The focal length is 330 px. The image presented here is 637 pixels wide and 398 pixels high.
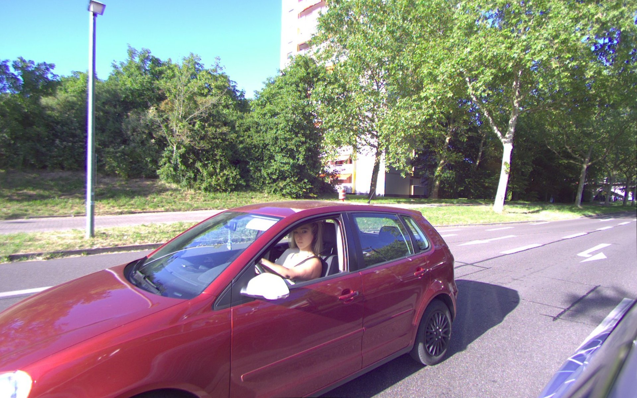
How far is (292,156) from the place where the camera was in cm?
2297

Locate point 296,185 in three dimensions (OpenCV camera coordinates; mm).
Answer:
(-1222, -627, 22365)

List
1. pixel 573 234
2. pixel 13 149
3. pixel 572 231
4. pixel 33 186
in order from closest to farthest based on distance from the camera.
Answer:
pixel 573 234
pixel 572 231
pixel 33 186
pixel 13 149

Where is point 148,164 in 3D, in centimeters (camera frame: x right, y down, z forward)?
(-980, -174, 1943)

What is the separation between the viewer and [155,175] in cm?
1958

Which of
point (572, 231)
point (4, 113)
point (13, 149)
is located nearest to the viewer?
point (572, 231)

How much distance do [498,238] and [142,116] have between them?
2020cm

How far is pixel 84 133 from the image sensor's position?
18.3m

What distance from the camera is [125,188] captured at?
1739 cm

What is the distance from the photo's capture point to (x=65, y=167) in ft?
58.1

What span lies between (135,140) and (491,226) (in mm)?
19991

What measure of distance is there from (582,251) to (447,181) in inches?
1182

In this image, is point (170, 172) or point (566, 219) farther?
point (566, 219)

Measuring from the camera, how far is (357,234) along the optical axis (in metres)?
4.23

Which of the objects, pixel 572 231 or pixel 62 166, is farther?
pixel 62 166

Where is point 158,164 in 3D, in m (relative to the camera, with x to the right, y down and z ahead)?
(-9.30, -1.79, 19.63)

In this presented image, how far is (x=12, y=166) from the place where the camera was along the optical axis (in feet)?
55.9

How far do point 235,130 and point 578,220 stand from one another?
23.2m

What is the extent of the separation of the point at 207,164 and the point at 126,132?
488 cm

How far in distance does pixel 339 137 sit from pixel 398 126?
378 cm

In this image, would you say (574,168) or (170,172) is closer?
(170,172)

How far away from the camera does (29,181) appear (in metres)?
16.1

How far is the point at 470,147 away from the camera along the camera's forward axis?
3928 cm
